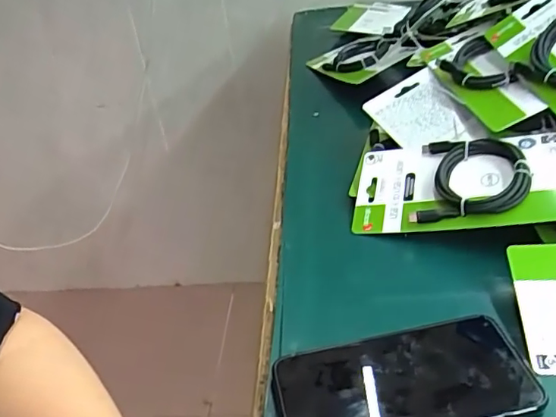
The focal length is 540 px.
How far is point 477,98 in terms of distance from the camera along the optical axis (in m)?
0.543

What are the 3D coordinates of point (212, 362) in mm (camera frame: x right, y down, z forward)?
(-195, 453, 1602)

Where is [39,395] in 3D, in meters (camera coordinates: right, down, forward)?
(-0.120, 0.094, 0.274)

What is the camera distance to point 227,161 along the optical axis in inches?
53.92

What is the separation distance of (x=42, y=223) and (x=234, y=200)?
1.848 ft

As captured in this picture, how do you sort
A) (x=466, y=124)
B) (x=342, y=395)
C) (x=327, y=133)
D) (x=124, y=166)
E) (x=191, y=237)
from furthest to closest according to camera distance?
(x=191, y=237)
(x=124, y=166)
(x=327, y=133)
(x=466, y=124)
(x=342, y=395)

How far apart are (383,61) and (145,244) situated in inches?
39.54

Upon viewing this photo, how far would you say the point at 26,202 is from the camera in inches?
60.43

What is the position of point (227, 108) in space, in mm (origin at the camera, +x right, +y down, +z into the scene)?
(-114, -229, 1235)

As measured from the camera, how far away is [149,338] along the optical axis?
159.9cm

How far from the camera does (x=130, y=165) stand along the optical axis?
1398 mm

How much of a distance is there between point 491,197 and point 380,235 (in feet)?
0.321

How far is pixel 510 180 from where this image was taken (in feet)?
1.487

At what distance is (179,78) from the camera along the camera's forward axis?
1198 mm

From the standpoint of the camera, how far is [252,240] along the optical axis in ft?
4.977

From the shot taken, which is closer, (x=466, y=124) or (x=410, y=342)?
(x=410, y=342)

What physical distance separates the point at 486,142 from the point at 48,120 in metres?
1.253

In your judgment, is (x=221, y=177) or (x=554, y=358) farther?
(x=221, y=177)

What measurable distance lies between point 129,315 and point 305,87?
1.063 m

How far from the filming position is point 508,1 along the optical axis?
576 mm

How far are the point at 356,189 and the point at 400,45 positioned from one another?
278 mm

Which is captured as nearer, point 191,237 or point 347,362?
point 347,362

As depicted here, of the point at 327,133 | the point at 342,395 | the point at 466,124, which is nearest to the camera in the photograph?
the point at 342,395
